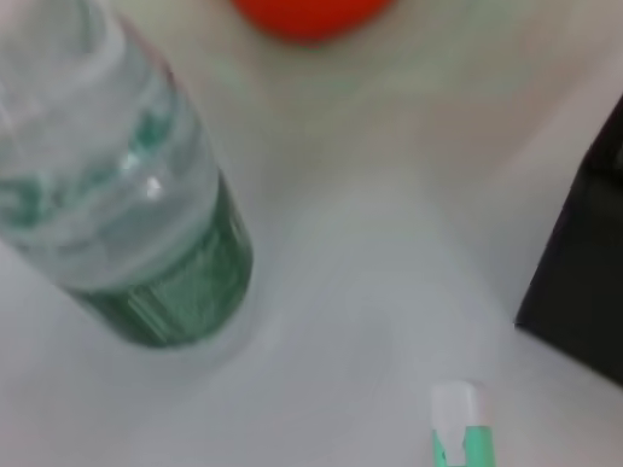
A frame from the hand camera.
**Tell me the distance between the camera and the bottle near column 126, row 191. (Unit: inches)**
6.8 in.

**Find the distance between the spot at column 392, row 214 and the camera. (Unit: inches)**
11.3 in.

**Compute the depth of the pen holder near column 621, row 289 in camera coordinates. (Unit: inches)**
7.7 in.

